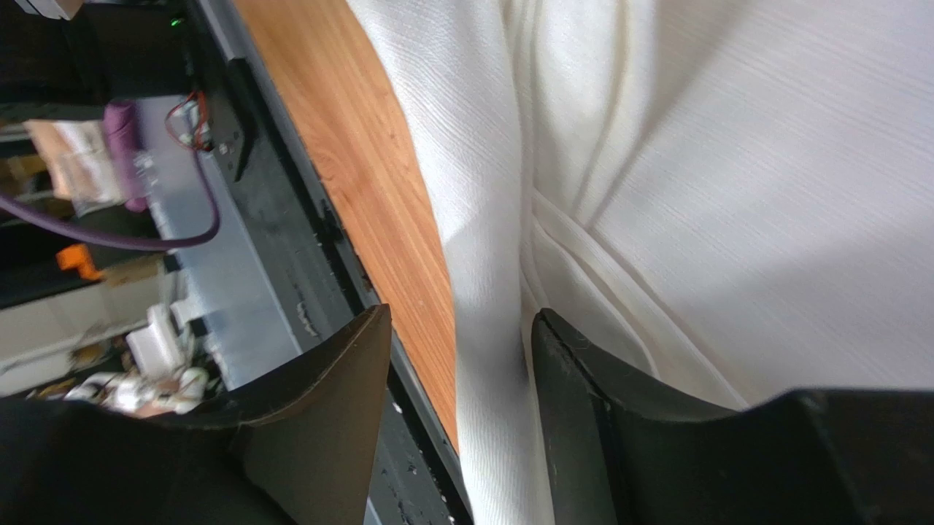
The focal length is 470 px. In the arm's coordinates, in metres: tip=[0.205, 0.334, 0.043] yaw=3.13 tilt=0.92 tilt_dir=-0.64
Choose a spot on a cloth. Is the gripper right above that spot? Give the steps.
Cloth: pixel (673, 144)
Spot straight below the gripper: (525, 284)
Offset right in the picture ≈ 0.046 m
Offset up in the picture ≈ 0.055 m
Picture right, in the arm's axes = (cos(yaw), sin(yaw)) = (cos(3.13), sin(3.13)) = (-1.000, 0.012)
Picture up, in the arm's axes = (-sin(yaw), cos(yaw)) = (-0.012, -1.000)
Move = offset right × picture right + offset up × picture up = 0.046 × (-1.000, 0.012) + 0.055 × (-0.012, -1.000) = (-0.047, -0.054) m
Goal = tip + move = (0.205, 0.334) + (-0.047, -0.054) = (0.158, 0.280) m
Distance to move = √((-0.047)² + (-0.054)²) = 0.072 m
Lined up (within 0.02 m)? 0.072 ≥ 0.02, so no
